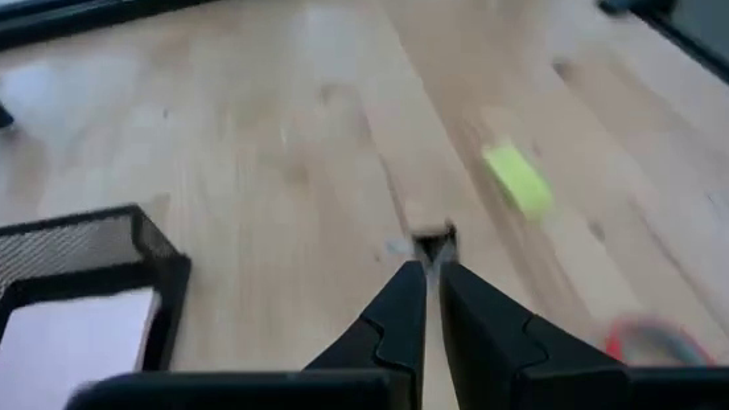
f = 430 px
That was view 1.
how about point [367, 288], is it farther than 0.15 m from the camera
Yes
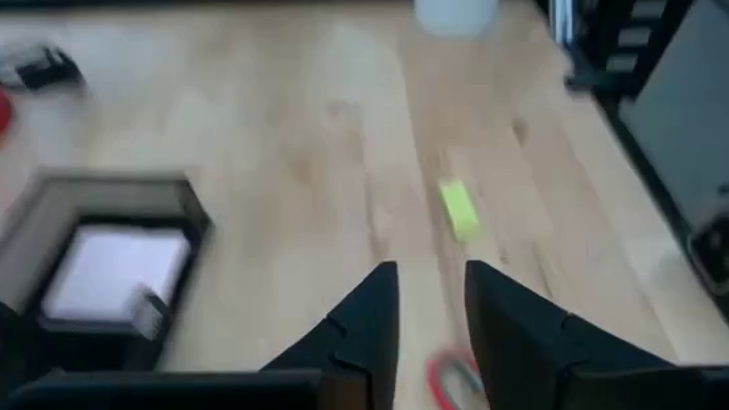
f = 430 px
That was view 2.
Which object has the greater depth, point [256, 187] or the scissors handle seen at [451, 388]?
Point [256, 187]
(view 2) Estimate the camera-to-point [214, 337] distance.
Around 0.279 m
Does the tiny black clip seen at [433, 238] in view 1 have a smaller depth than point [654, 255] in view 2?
Yes
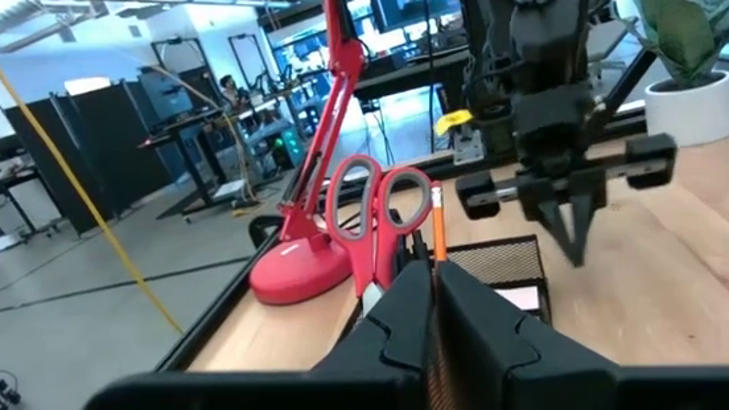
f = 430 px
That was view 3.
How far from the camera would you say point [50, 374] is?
Around 2.271 m
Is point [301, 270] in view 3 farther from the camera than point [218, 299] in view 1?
Yes
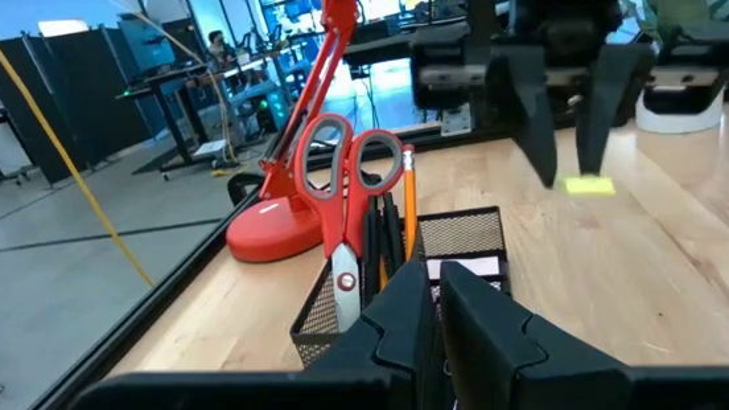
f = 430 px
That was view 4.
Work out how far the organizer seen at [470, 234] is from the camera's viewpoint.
Around 0.372 m
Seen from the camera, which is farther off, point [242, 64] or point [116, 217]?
Point [242, 64]
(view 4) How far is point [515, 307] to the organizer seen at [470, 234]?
Around 0.304 m
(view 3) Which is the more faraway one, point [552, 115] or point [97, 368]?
Point [97, 368]
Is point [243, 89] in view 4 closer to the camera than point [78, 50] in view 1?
No
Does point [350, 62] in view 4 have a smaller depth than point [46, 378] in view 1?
No
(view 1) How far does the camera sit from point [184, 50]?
Around 0.399 m
